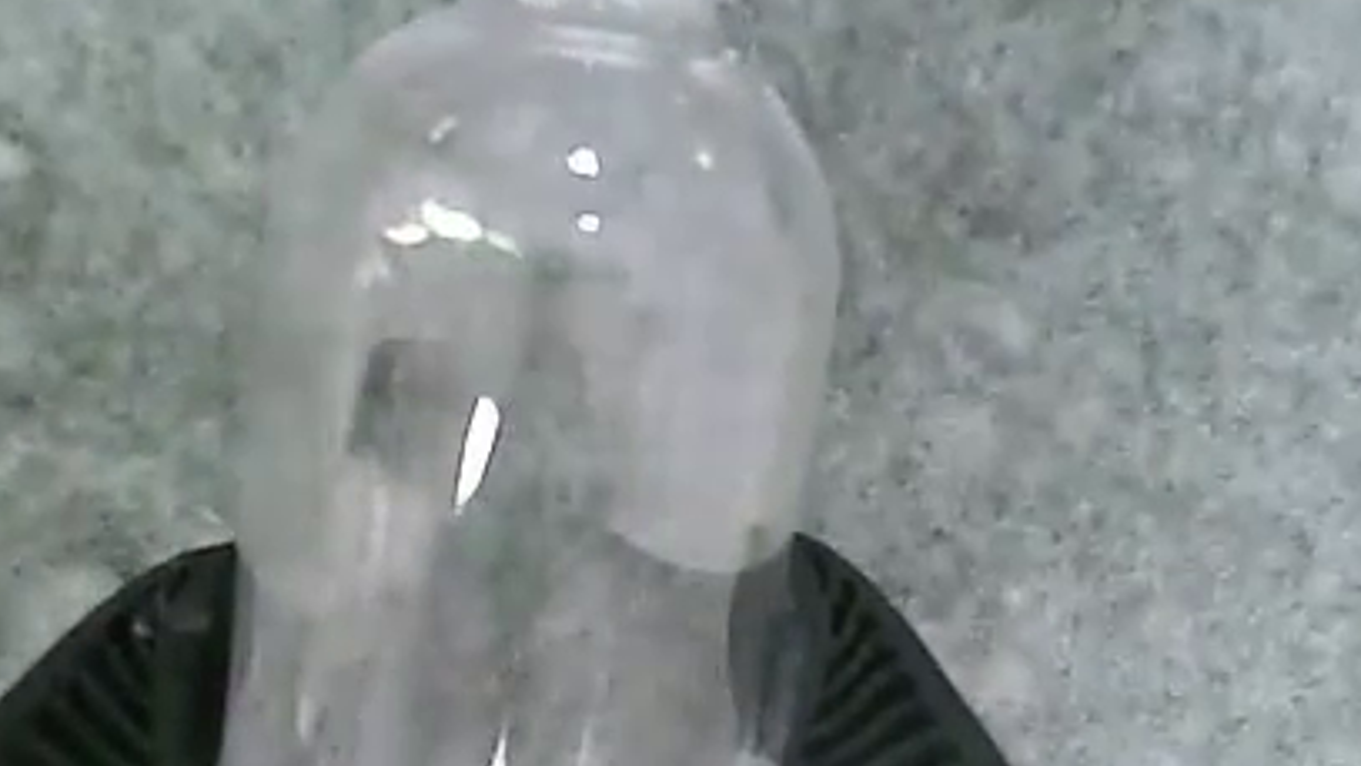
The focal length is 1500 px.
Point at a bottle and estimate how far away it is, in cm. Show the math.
Location: (550, 326)
Opposite edges: (244, 441), (798, 513)
Size in the image = √((798 − 244)² + (513 − 441)²) = 559 px
Actual size ≈ 4.9 cm
Depth = focal length × actual size / size in the image = 1500 × 4.9 / 559 = 13.1 cm
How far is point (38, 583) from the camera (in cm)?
12.8
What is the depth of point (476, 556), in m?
0.124
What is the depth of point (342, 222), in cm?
11.9
